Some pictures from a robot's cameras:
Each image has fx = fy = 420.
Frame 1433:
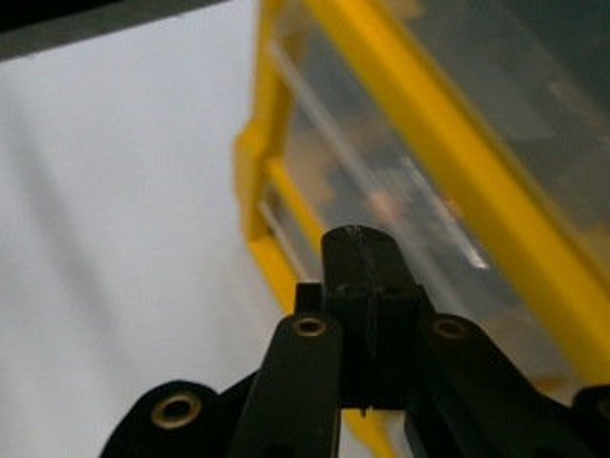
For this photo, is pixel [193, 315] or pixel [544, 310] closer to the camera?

I'd say pixel [544, 310].

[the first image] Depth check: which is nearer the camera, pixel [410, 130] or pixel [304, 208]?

The closer one is pixel [410, 130].

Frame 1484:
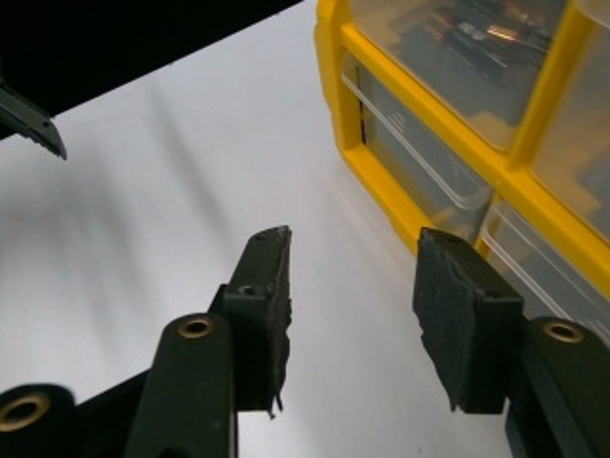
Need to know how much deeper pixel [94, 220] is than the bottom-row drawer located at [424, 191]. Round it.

4 inches farther.

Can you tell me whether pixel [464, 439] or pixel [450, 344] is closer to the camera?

It looks like pixel [450, 344] is nearer.

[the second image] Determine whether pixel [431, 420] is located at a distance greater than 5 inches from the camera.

Yep

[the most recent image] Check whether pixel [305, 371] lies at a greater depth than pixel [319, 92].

Nope

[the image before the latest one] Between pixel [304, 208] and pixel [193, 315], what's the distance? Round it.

That's roughly 5 inches.

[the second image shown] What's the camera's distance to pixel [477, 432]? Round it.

Close to 9 inches.

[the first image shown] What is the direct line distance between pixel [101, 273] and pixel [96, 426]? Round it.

roughly 4 inches

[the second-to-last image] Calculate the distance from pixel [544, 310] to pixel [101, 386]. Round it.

I'd say 10 inches.

